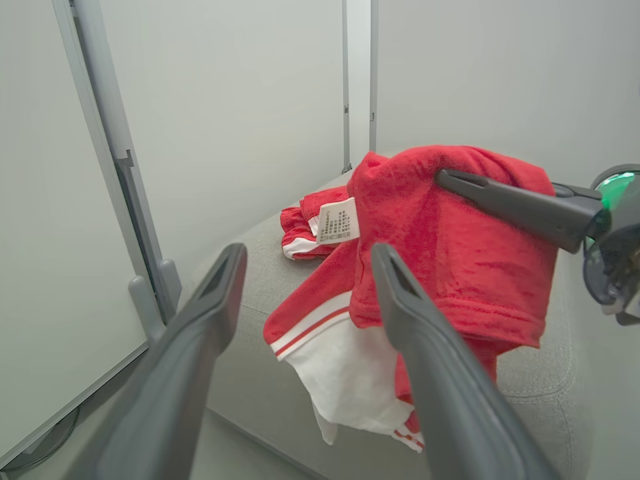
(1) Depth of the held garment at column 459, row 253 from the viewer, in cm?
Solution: 18
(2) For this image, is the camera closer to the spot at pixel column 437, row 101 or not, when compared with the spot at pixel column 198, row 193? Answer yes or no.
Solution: No.
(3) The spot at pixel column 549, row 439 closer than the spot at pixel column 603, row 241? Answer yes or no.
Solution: No.
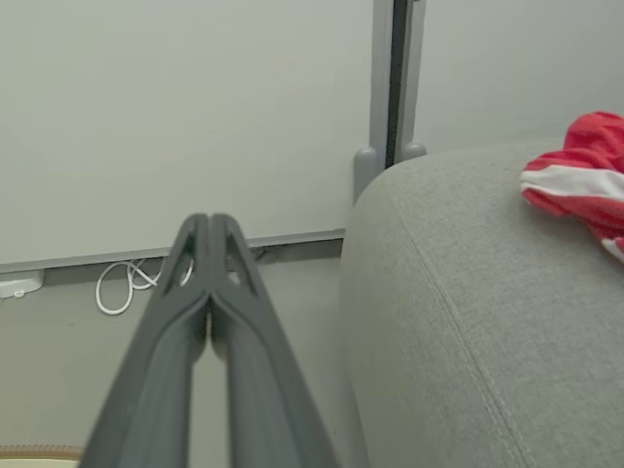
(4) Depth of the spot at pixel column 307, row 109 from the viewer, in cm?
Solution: 74
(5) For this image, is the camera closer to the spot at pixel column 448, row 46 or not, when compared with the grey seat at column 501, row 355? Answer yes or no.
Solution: No.
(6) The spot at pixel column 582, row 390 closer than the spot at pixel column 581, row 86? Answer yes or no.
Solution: Yes.
